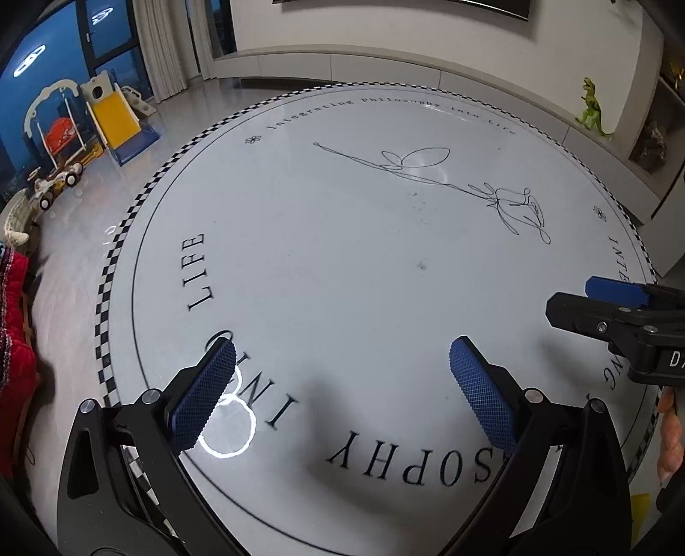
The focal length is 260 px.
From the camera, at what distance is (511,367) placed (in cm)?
14.9

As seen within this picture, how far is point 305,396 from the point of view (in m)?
0.146

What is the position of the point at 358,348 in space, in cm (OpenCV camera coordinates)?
(0.9, 4.7, 16.3)

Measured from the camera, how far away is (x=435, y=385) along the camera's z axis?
148 millimetres

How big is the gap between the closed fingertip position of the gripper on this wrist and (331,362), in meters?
0.035

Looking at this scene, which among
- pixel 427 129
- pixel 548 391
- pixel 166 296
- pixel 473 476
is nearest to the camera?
pixel 473 476

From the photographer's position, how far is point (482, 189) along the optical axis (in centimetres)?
25.7

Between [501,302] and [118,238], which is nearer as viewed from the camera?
[501,302]

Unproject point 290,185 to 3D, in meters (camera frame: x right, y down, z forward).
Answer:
(-0.054, -0.090, 0.256)

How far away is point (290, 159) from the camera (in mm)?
286

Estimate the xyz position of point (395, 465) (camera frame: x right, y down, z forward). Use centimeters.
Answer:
(2.9, 10.9, 12.1)

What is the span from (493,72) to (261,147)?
1388 millimetres

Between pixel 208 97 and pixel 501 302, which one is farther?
pixel 208 97

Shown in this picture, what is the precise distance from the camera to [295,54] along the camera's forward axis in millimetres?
1196

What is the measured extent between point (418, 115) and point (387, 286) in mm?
334

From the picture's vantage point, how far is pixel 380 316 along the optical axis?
175 mm

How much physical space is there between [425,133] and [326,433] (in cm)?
37.4

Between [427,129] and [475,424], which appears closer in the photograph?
[475,424]

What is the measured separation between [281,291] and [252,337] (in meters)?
0.040

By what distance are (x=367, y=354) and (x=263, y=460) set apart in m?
0.094

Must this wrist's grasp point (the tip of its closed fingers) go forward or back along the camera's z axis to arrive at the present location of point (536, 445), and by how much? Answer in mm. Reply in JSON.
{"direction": "back", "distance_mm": 88}

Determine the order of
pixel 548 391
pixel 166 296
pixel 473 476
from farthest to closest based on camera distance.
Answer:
1. pixel 166 296
2. pixel 548 391
3. pixel 473 476

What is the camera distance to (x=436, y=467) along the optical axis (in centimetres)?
11.7

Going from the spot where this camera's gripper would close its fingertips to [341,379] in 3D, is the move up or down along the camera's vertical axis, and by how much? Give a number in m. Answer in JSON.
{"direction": "down", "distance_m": 0.029}

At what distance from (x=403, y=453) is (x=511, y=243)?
0.662ft

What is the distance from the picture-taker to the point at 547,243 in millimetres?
213

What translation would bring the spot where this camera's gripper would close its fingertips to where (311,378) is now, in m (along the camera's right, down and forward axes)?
(-0.020, 0.029, 0.022)
